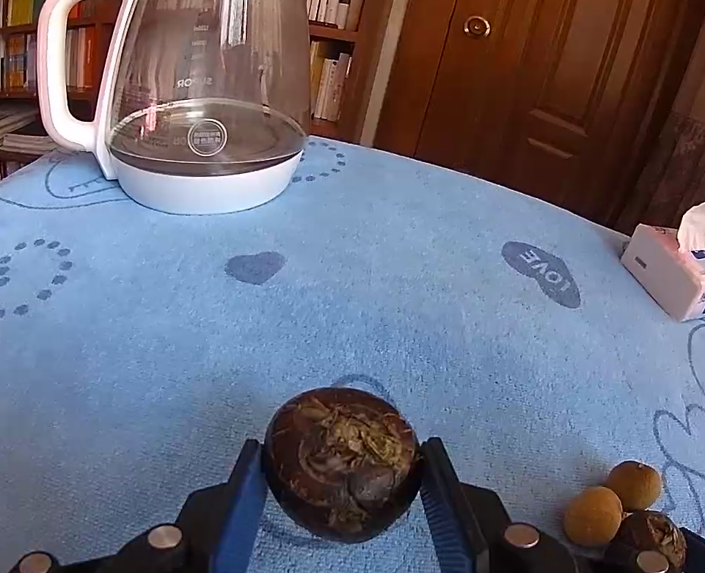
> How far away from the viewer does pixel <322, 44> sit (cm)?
103.1 cm.
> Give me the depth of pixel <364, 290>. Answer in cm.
25.1 cm.
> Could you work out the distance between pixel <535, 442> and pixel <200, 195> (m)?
0.239 m.
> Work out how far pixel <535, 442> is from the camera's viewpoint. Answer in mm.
191 mm.
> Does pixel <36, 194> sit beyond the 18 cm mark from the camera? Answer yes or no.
Yes.
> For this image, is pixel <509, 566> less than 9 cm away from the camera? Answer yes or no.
Yes.
